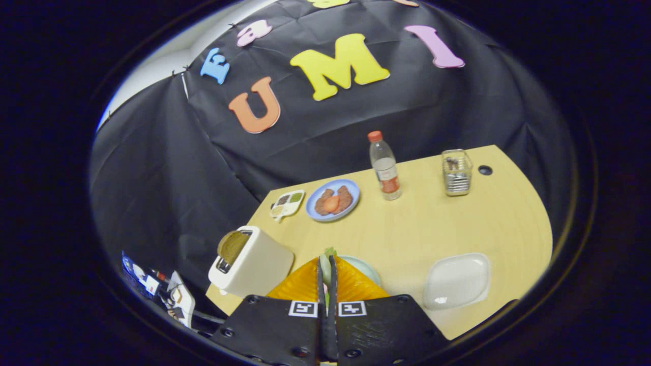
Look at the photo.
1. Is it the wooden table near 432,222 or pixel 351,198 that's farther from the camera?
Pixel 351,198.
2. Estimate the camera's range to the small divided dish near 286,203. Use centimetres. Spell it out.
Sixty-nine centimetres.
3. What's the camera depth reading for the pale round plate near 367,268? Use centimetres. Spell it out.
Thirty-one centimetres.
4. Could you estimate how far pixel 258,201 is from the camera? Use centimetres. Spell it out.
One hundred nine centimetres.
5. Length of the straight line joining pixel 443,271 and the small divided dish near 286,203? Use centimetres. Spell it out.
Sixty-four centimetres.
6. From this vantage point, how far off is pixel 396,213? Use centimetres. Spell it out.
Forty-four centimetres.
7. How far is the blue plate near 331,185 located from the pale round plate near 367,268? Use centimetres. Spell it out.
Forty-one centimetres.
